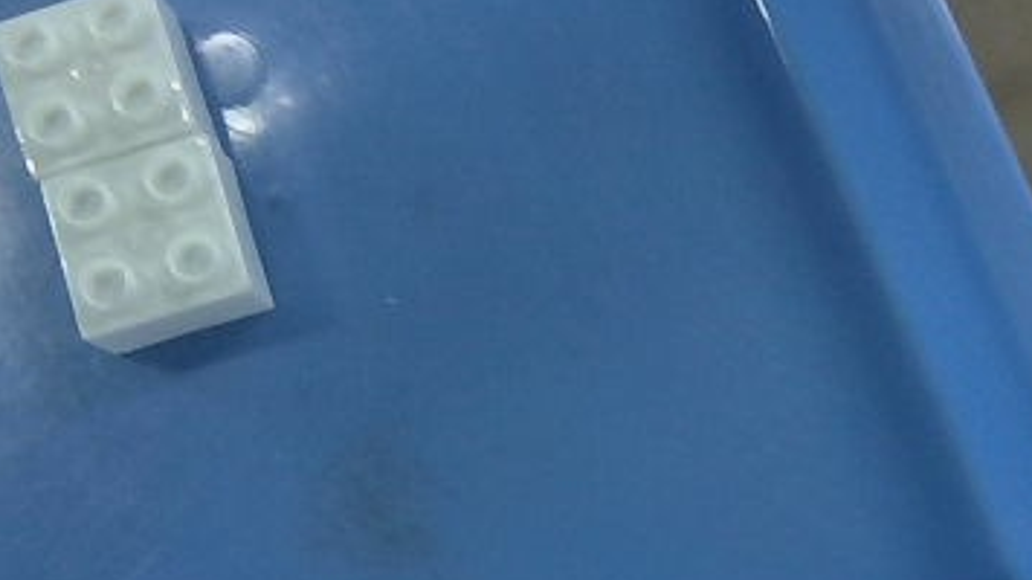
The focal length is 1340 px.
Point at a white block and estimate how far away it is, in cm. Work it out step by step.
Pixel: (155, 239)
Edges: (64, 270), (245, 217)
Size in pixels = √((245 - 64)² + (270 - 217)²) = 189 px
Physical size ≈ 3.3 cm
Distance = focal length × physical size / size in pixels = 1340 × 3.3 / 189 = 23.4 cm
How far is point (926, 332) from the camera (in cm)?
26.4
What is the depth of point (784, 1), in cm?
27.4
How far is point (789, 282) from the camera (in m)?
0.27
